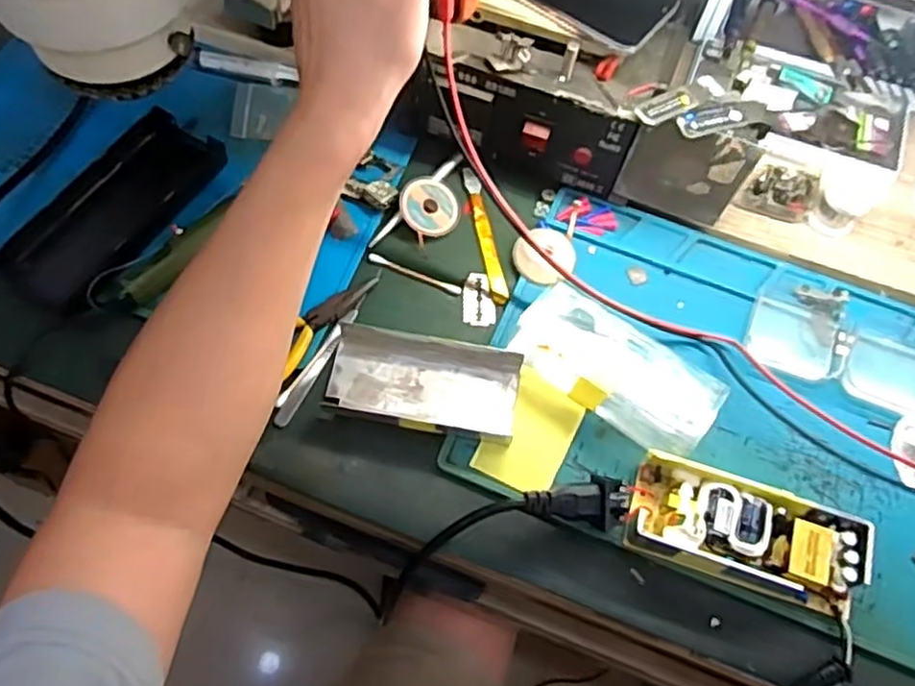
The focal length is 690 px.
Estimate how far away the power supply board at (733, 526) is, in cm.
41.3
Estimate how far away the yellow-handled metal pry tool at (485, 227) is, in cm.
51.7
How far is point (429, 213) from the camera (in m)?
0.512
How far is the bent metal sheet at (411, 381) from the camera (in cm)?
46.0
